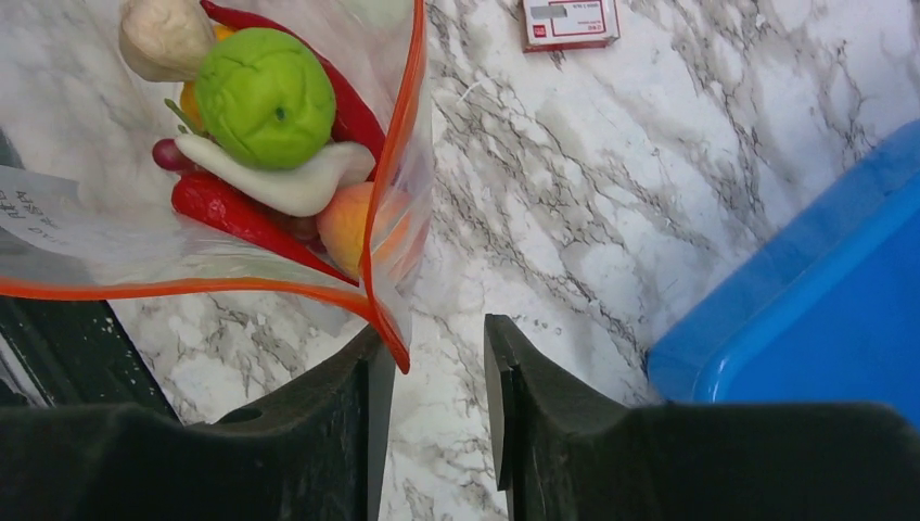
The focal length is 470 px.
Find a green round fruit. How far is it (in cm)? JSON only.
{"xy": [263, 87], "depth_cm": 21.4}
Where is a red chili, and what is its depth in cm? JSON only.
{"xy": [356, 127], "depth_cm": 27.9}
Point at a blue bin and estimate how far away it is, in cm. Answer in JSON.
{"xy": [819, 271], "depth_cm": 26.2}
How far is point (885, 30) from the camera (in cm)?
41.1
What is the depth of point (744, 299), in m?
0.32
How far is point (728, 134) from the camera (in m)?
0.39
